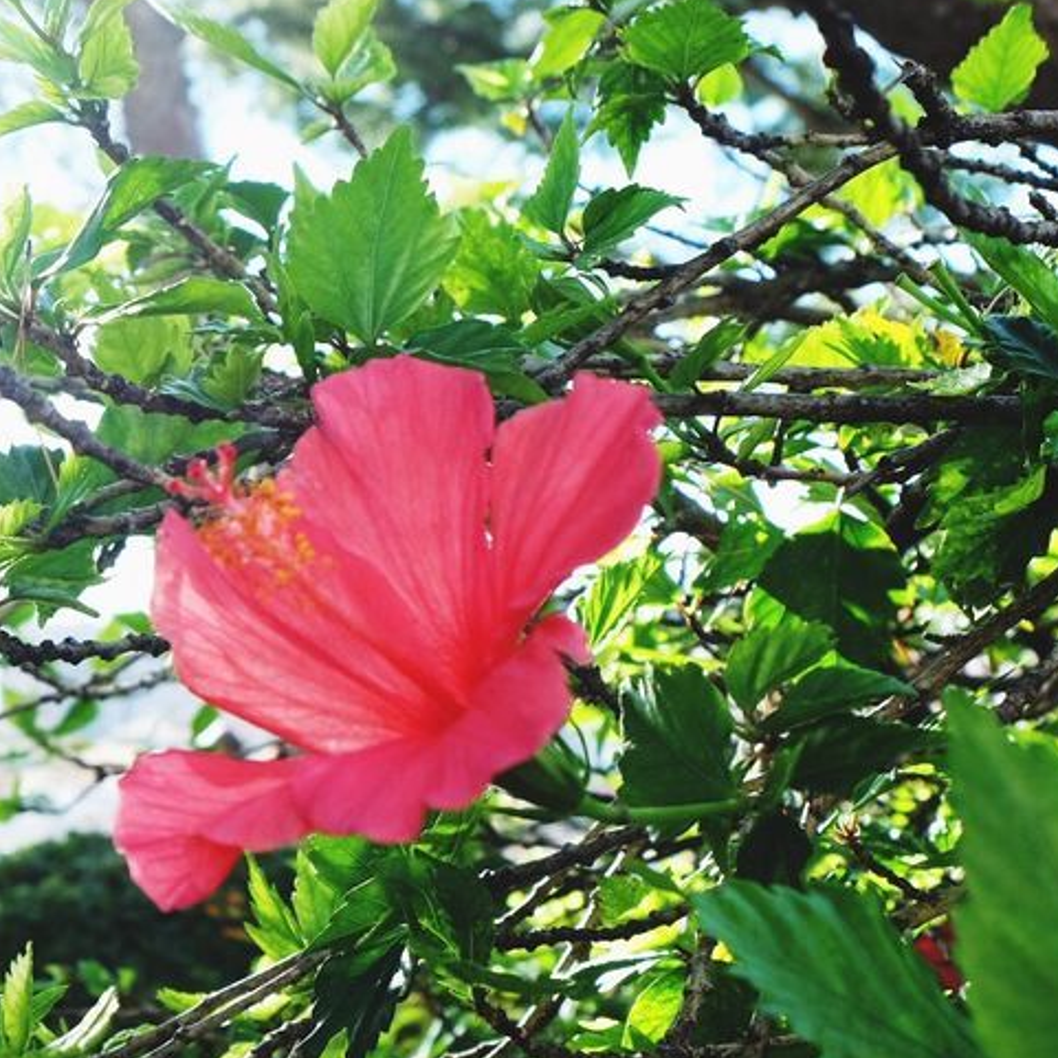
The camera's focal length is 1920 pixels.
Work out which of the hibiscus petal located at x=405, y=509 and the young light green leaf located at x=861, y=1004 is closer to the camera.
A: the young light green leaf
B: the hibiscus petal
A
Looking at this photo, what's the depth of the pink hibiscus flower located at x=381, y=610?
A: 332.1 cm
B: 75.2 cm
C: 35.8 cm
D: 158.0 cm
C
What's the z-distance of pixel x=471, y=548 from the camera?
A: 35.6 cm
B: 21.8 cm
A
